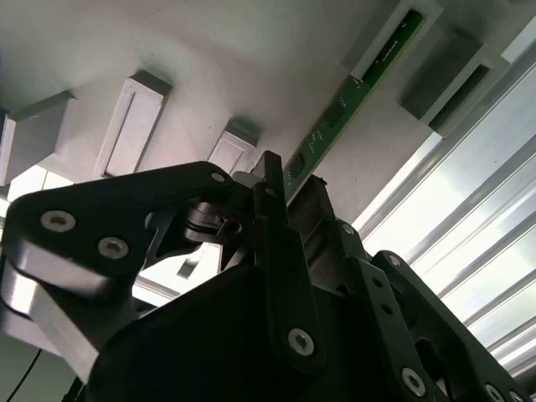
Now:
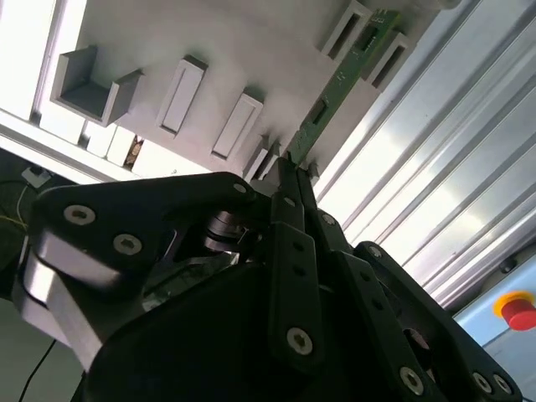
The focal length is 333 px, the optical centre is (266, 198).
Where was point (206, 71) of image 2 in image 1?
[169, 95]
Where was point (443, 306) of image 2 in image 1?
hidden
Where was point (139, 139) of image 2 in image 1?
hidden
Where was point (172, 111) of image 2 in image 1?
[119, 152]
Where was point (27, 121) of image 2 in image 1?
out of view
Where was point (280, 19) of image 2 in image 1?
[285, 16]
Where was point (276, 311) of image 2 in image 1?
on the gripper
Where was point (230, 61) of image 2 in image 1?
[206, 80]
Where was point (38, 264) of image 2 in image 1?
on the gripper
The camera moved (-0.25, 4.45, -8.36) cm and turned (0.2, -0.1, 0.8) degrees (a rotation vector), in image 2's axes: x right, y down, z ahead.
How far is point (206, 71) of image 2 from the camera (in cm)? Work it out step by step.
In image 1: (169, 95)
Lens distortion: small
Corrected for the turn = (169, 95) rotated by (-0.2, 0.1, -0.8) degrees = (168, 98)
Parallax in x = 168 - 206 = -38 px
Pixels from centre = 168 - 266 = -98 px
Depth = (focal length · move right - pixels from centre · move ahead) / parallax = (333 · (-0.25) - (-98) · (-8.36)) / (-38) = (-83.25 - 819.28) / (-38) = -902.53 / (-38) = 23.8 cm
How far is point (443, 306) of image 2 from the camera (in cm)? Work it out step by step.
In image 1: hidden, so can't triangulate
Estimated depth ≈ 37.1 cm
